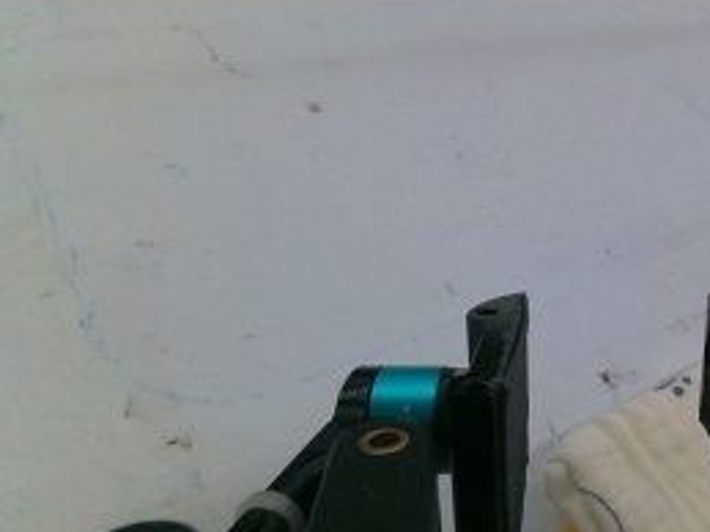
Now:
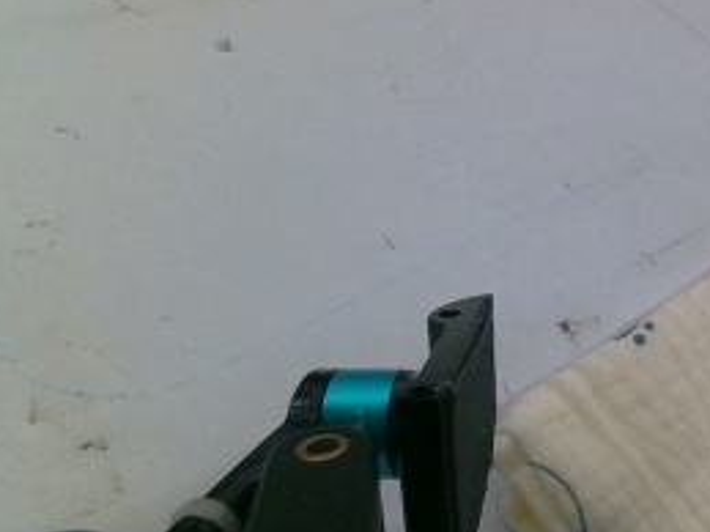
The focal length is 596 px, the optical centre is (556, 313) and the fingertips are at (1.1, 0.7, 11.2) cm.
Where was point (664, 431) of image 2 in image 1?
[699, 477]
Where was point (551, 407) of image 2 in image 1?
[599, 442]
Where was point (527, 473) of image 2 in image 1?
[578, 499]
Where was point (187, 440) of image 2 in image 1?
[262, 446]
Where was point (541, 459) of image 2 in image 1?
[592, 487]
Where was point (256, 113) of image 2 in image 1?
[338, 166]
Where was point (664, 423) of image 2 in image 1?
[699, 469]
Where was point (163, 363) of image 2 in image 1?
[244, 375]
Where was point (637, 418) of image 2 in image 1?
[675, 462]
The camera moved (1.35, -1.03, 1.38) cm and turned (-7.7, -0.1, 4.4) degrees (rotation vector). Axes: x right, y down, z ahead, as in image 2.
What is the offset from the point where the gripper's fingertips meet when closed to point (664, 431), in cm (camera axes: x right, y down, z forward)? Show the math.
In image 1: (699, 477)
Lens distortion: small
Without the rotation = (699, 477) rotated by (7.7, 0.1, -4.4) degrees = (705, 382)
Disparity in y = 382 - 431 = -49 px
Pixels from centre = 382 - 313 = 69 px
Depth = (focal length * move down - pixels from centre * move ahead) / disparity = (596 * (-1.03) - 69 * 1.38) / (-49) = (-613.88 - 95.22) / (-49) = -709.1 / (-49) = 14.5 cm
Right of the camera = (x - centre x) * depth / focal length = (664 - 556) * 14.5 / 596 = 2.6 cm
Down from the camera = (y - centre y) * depth / focal length = (431 - 313) * 14.5 / 596 = 2.9 cm
From the fingertips = (right, down, depth) - fingertips = (2.6, 2.9, 14.5) - (1.1, 0.7, 11.2) = (1.5, 2.2, 3.3) cm
Between the fingers? no
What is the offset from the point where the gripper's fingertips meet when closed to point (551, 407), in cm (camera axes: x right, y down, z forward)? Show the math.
In image 1: (599, 442)
Lens distortion: small
Without the rotation = (599, 442) rotated by (7.7, 0.1, -4.4) degrees = (606, 357)
Disparity in x = 606 - 551 = 55 px
Pixels from centre = 606 - 556 = 50 px
Depth = (focal length * move right - pixels from centre * move ahead) / disparity = (596 * 1.35 - 50 * 1.38) / 55 = (804.6 - 69) / 55 = 735.6 / 55 = 13.4 cm
Right of the camera = (x - centre x) * depth / focal length = (551 - 556) * 13.4 / 596 = -0.1 cm
Down from the camera = (y - centre y) * depth / focal length = (407 - 313) * 13.4 / 596 = 2.1 cm
From the fingertips = (right, down, depth) - fingertips = (-0.1, 2.1, 13.4) - (1.1, 0.7, 11.2) = (-1.2, 1.4, 2.2) cm
Between the fingers? no
